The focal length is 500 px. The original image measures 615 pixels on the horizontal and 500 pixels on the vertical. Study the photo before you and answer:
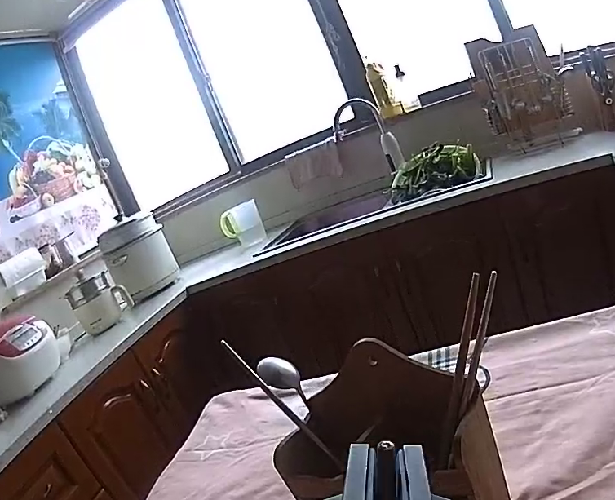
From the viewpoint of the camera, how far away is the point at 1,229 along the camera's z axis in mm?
1829

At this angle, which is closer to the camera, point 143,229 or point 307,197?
point 143,229

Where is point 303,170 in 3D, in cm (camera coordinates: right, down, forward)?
(-1.9, -32.4, 202.3)

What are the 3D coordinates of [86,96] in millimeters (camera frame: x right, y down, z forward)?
(-1197, -852, 2444)

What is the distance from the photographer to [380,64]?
6.190ft

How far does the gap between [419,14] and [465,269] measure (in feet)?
3.79

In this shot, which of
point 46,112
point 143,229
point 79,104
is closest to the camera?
point 143,229

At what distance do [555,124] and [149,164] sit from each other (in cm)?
191.8

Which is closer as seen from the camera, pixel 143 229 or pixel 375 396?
pixel 375 396

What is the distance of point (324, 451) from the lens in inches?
14.36

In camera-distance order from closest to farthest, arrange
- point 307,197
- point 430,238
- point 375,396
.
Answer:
point 375,396 → point 430,238 → point 307,197

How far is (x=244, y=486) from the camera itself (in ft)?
1.79

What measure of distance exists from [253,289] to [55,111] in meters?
1.54

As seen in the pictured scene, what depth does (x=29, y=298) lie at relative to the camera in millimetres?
1713

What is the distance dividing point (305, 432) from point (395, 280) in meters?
1.14

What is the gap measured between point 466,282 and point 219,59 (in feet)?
5.16

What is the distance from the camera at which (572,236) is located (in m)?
1.25

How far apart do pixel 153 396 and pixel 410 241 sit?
2.929 feet

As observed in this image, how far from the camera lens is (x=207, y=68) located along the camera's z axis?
7.421 ft

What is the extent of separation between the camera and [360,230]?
1.45m

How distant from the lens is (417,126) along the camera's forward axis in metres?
1.83

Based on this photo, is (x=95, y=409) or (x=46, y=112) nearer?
(x=95, y=409)

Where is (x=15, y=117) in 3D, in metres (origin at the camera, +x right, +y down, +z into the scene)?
(-1.380, -0.664, 2.028)
